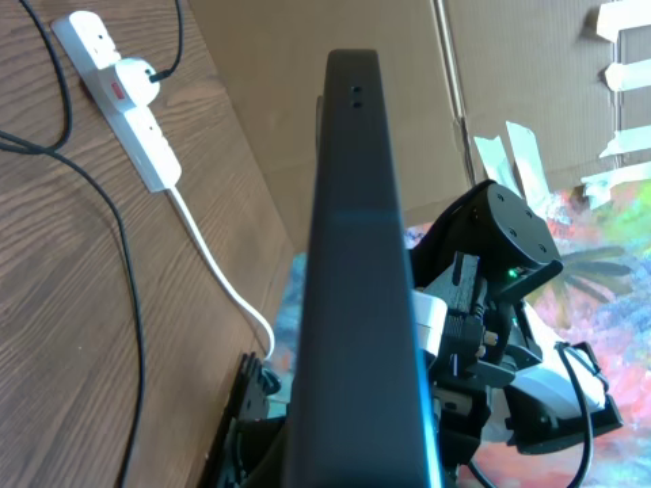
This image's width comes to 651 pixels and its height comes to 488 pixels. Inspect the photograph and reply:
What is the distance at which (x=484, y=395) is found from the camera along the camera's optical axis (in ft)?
0.712

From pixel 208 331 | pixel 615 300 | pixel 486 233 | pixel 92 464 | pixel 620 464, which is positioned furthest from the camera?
pixel 620 464

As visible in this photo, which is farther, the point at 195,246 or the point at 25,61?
the point at 195,246

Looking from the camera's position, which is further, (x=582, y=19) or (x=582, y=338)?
(x=582, y=338)

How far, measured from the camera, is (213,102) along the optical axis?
2.706ft

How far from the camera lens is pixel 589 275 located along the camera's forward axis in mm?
1039

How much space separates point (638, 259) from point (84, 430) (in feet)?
3.767

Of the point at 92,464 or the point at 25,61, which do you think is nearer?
the point at 92,464

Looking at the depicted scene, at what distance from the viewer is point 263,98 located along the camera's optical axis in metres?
0.904

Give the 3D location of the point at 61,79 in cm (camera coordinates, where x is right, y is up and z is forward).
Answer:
(-27.0, 16.9, 47.1)

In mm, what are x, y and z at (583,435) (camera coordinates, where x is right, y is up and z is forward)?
(268, -199, 435)

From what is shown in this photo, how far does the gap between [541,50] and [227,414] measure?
2.730ft

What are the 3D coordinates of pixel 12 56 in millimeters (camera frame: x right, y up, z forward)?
(-286, 173, 424)

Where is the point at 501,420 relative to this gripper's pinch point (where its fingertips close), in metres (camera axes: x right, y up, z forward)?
(0.195, -0.169, 0.394)

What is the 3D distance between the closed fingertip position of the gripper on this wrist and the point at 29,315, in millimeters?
372

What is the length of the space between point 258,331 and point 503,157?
2.011 ft

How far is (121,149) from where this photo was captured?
538 mm

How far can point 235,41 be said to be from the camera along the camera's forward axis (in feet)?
2.822

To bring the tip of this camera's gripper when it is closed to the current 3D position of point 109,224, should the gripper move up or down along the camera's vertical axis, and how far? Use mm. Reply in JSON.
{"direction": "up", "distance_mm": 55}

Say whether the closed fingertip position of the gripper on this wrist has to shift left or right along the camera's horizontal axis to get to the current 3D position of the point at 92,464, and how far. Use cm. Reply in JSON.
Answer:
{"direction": "left", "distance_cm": 20.7}

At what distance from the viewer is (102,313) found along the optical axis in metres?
0.448

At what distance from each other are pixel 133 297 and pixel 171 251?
0.338ft

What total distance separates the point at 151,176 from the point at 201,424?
1.023ft

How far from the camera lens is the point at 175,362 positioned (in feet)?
1.756

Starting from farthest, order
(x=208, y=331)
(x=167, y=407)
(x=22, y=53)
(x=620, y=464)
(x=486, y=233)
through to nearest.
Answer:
(x=620, y=464) → (x=208, y=331) → (x=167, y=407) → (x=22, y=53) → (x=486, y=233)

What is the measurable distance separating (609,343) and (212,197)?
1.090 meters

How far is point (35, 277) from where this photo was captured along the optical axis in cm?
38.9
